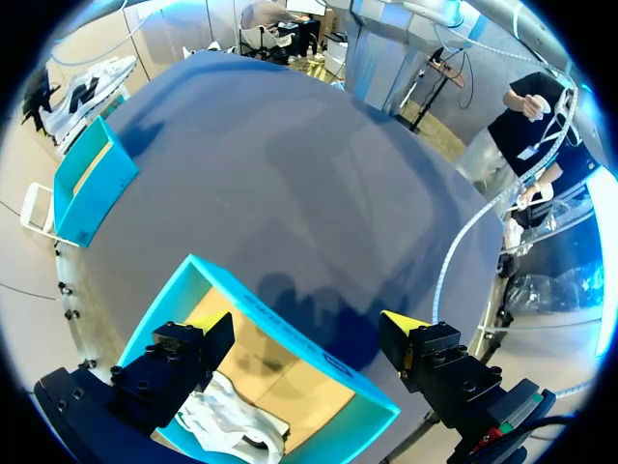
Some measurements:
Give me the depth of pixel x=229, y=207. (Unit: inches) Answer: Roughly 16.0in.
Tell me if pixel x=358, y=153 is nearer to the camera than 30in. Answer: Yes
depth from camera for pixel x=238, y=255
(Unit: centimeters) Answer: It's 38.1cm away.
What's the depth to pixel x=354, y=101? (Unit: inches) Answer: It's 21.6in away.
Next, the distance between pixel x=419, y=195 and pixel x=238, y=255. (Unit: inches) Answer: My estimate is 17.7in.
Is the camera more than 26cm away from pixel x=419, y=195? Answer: Yes
